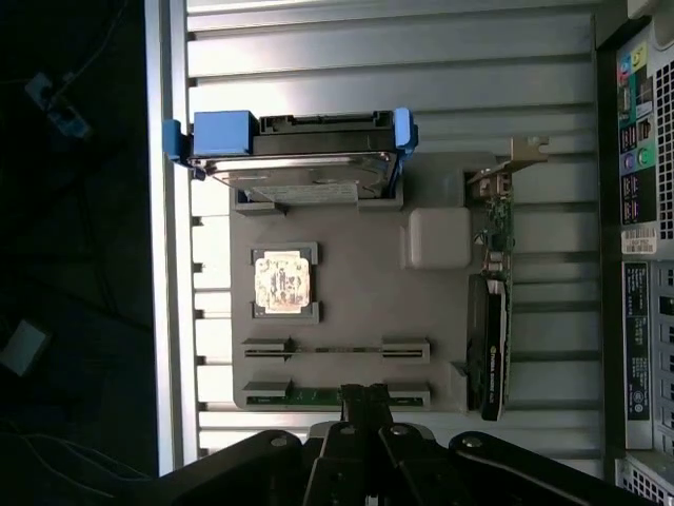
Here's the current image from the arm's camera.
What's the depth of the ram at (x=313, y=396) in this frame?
Roughly 325 mm
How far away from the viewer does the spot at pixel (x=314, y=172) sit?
Roughly 208 mm
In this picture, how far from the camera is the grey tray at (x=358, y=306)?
Roughly 335 mm
